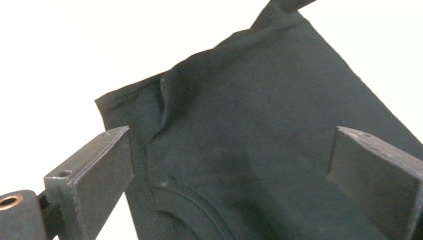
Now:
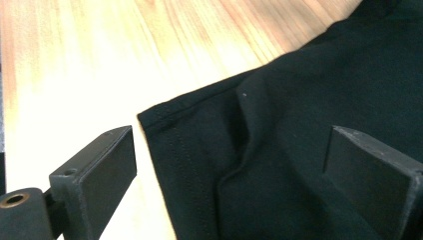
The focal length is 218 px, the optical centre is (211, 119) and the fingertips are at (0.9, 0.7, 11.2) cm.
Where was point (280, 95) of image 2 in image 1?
[193, 81]
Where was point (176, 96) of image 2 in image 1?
[123, 86]
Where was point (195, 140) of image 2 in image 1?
[136, 115]
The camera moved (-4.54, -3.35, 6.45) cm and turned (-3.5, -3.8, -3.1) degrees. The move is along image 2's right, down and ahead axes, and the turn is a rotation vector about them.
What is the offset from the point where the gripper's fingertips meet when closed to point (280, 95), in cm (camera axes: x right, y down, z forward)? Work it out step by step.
In image 1: (193, 81)
Lens distortion: small
Without the rotation = (193, 81) rotated by (3.5, 3.8, 3.1) degrees = (210, 67)
Parallax in x = 210 - 280 = -70 px
Pixels from centre = 210 - 211 = -1 px
Depth = (focal length * move right - pixels from centre * move ahead) / parallax = (218 * (-4.54) - (-1) * 6.45) / (-70) = (-989.72 - (-6.45)) / (-70) = -983.27 / (-70) = 14.0 cm
Right of the camera = (x - centre x) * depth / focal length = (280 - 211) * 14.0 / 218 = 4.4 cm
Down from the camera = (y - centre y) * depth / focal length = (95 - 119) * 14.0 / 218 = -1.5 cm
Offset = (right, down, depth) - fingertips = (4.4, -1.5, 14.0) - (0.9, 0.7, 11.2) = (3.5, -2.2, 2.8) cm
Between the fingers? no
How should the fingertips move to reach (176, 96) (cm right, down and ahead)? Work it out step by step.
In image 1: (123, 86)
Lens distortion: small
Without the rotation = (123, 86) rotated by (3.5, 3.8, 3.1) degrees = (141, 69)
Parallax in x = 141 - 176 = -35 px
Pixels from centre = 141 - 211 = -70 px
Depth = (focal length * move right - pixels from centre * move ahead) / parallax = (218 * (-4.54) - (-70) * 6.45) / (-35) = (-989.72 - (-451.5)) / (-35) = -538.22 / (-35) = 15.4 cm
Right of the camera = (x - centre x) * depth / focal length = (176 - 211) * 15.4 / 218 = -2.5 cm
Down from the camera = (y - centre y) * depth / focal length = (96 - 119) * 15.4 / 218 = -1.6 cm
Offset = (right, down, depth) - fingertips = (-2.5, -1.6, 15.4) - (0.9, 0.7, 11.2) = (-3.4, -2.3, 4.2) cm
Between the fingers? no
